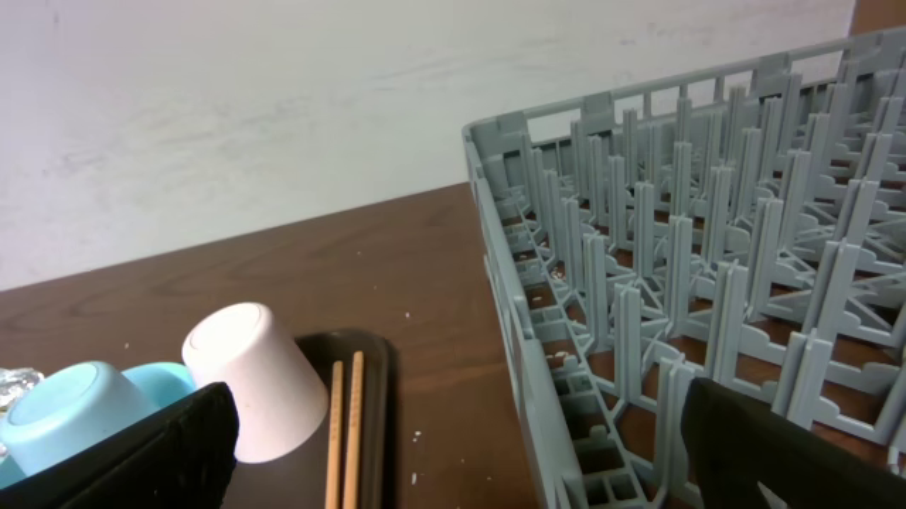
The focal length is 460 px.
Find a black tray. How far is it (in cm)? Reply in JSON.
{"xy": [281, 482], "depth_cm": 27.8}
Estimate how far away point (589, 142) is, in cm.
42.8
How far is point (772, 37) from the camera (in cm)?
56.5
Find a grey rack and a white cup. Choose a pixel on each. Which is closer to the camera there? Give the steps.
Grey rack: pixel (772, 161), depth ≈ 38.8 cm
White cup: pixel (241, 351), depth ≈ 26.6 cm
Comparison: 26.6 < 38.8
Closer to the camera: white cup
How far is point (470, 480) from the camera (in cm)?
25.7
